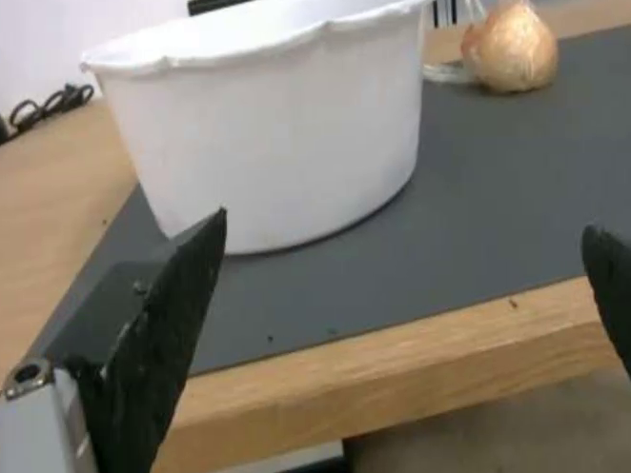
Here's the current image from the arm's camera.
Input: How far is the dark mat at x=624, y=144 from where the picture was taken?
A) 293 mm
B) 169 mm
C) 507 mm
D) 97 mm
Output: A)
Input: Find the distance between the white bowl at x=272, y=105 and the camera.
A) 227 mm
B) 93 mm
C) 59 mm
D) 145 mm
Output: A)
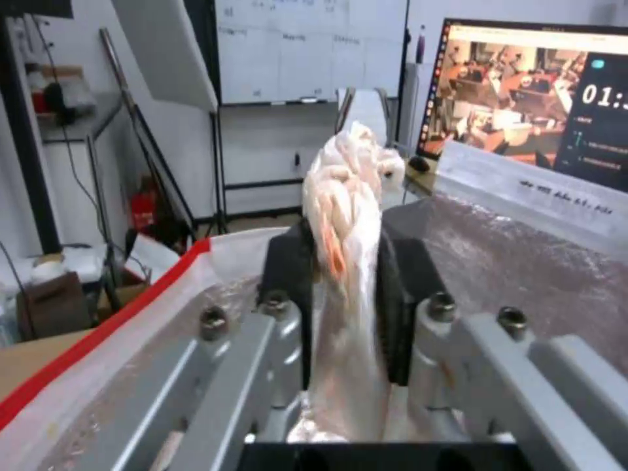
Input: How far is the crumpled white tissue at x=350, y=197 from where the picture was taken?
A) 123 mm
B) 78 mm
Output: A)
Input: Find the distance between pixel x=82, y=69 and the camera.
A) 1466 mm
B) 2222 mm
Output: B)
